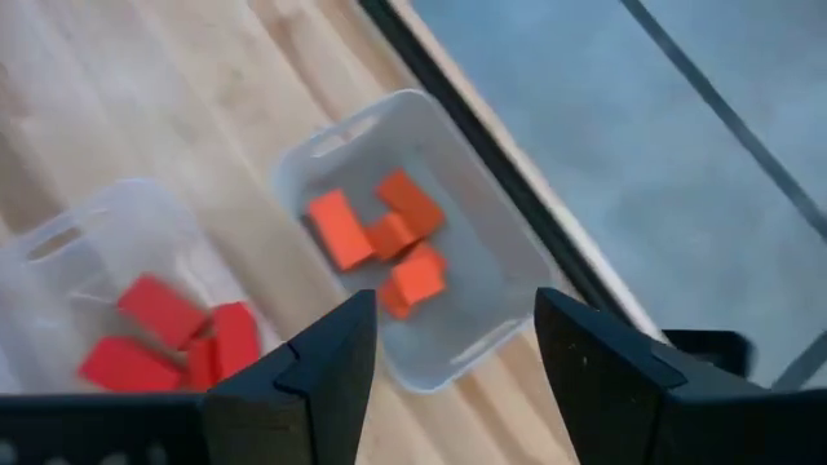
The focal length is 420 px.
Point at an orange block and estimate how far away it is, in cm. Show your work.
Pixel: (331, 213)
Endpoints: (322, 195), (357, 263)
Span in pixels = √((357 - 322)² + (263 - 195)²) = 76 px
Actual span ≈ 6.3 cm
Distance = focal length · actual span / span in pixels = 420 · 6.3 / 76 = 34.8 cm
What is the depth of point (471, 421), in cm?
34.8
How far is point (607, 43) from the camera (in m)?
1.558
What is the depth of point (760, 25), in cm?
168.0
